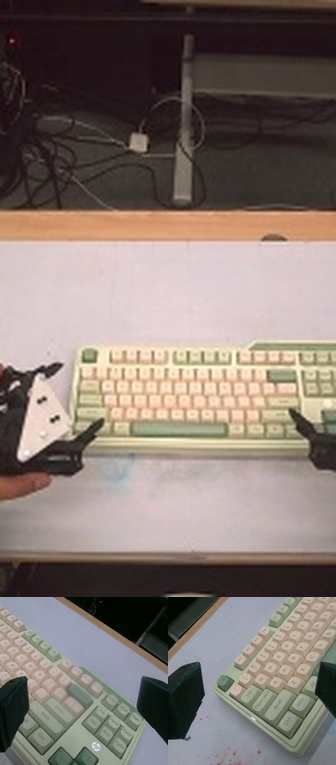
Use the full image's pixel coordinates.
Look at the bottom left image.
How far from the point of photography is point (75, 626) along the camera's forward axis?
1.343ft

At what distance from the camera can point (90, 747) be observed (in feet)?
0.553

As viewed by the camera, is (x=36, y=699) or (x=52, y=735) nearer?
(x=52, y=735)

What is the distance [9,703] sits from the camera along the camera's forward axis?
0.224ft

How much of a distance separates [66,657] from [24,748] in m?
0.150

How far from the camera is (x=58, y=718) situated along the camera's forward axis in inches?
6.79

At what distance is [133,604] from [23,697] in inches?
69.38

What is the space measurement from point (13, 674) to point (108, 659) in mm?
222

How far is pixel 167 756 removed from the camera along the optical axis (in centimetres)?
23.7

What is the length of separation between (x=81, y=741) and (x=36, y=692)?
0.077 metres

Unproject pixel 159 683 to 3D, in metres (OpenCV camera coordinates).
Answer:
(0.043, 0.001, 0.090)

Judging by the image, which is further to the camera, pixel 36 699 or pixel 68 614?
pixel 68 614

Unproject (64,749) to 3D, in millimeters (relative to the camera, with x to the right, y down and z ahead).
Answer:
(-20, 72, 157)

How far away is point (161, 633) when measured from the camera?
1.525 metres

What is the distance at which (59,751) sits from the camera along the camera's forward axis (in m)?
0.152

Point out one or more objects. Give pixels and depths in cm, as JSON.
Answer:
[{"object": "HP logo", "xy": [94, 746], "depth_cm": 17.1}]

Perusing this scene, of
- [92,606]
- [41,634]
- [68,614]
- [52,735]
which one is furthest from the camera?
[92,606]

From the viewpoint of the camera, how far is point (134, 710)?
226mm
